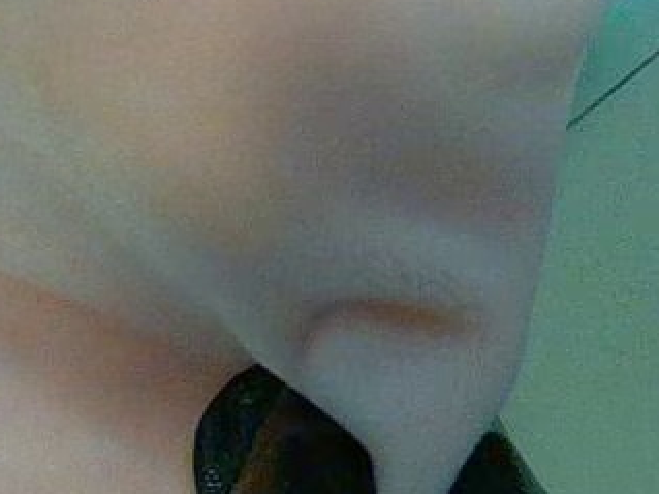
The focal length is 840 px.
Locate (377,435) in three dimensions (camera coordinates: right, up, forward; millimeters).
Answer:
(4, -15, 67)

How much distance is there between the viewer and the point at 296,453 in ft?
0.220

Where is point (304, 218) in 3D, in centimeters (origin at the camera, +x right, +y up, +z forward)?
(-0.2, 0.2, 6.9)

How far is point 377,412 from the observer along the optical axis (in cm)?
6.8

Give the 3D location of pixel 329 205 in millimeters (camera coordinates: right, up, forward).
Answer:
(0, 3, 69)

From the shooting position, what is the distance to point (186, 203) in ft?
0.237

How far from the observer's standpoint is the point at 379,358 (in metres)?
0.068

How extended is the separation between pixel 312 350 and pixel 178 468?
0.129 ft

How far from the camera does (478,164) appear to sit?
0.069 metres

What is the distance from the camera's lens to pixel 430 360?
6.8 cm

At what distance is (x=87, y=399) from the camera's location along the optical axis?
100 mm

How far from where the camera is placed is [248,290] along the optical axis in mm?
72

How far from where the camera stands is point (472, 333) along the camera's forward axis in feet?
0.223

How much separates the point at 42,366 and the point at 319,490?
0.049 metres

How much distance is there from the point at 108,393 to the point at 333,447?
4.2 cm
